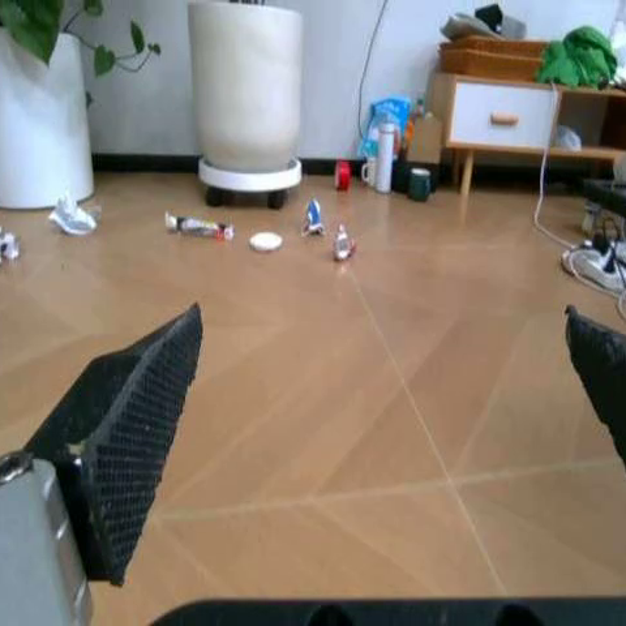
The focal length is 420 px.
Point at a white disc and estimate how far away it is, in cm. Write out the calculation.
Pixel: (266, 241)
Edge pixels: (249, 241), (282, 241)
Span in the image = 282 − 249 = 33 px
Actual span ≈ 9.3 cm
Distance from the camera = focal length × actual span ÷ span in the image = 420 × 9.3 ÷ 33 = 118.4 cm
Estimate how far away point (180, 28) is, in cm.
170.7
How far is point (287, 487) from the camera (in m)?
0.560
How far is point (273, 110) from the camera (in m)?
1.398
